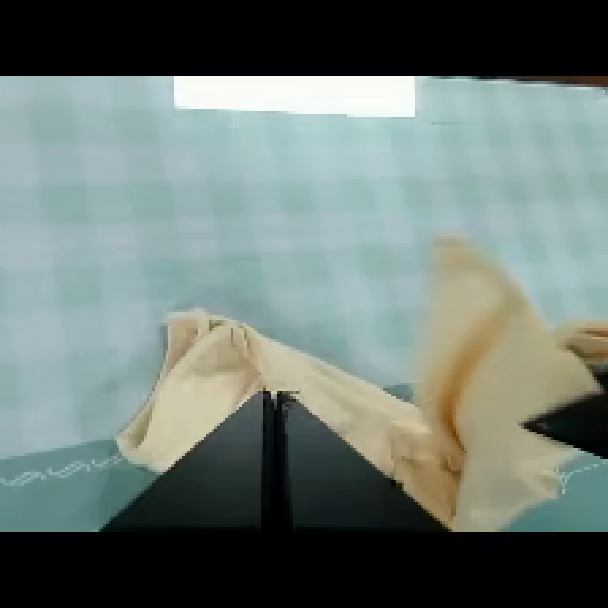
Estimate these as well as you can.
The estimated depth of point (x=66, y=508) from the camera is 51.2 centimetres.
Compared with point (x=332, y=400), point (x=552, y=267) is farther from the lens by 16.9 centimetres.
The camera is separated from point (x=367, y=386) by 64.9 centimetres.
Seen from the camera, point (x=272, y=286) lies at a depth of 63.4 centimetres.
Point (x=378, y=234) lies at roughly 70.1 centimetres from the camera.
